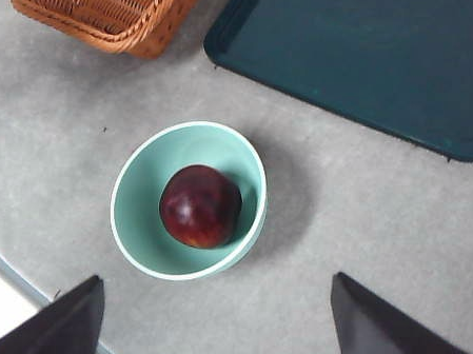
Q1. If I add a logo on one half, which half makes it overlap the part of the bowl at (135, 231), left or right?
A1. left

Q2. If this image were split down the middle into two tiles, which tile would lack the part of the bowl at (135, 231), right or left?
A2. right

